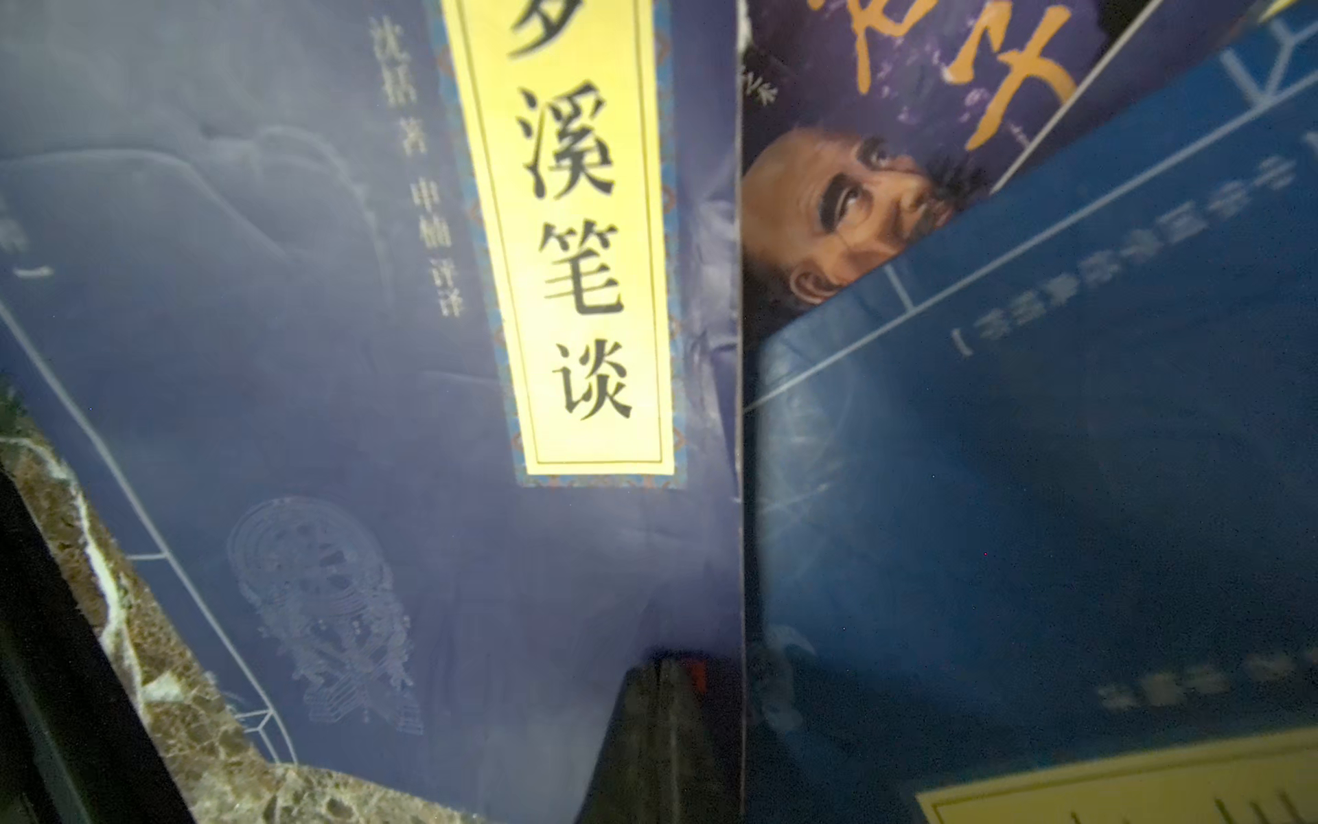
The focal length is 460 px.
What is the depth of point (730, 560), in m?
0.09
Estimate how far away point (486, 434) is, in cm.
9.2
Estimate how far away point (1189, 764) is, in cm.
7.2
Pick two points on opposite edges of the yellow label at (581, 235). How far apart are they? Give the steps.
True span ≈ 3.0 cm
Endpoints: (488, 241), (663, 231)
Span in pixels = √((663 - 488)² + (241 - 231)²) = 175 px
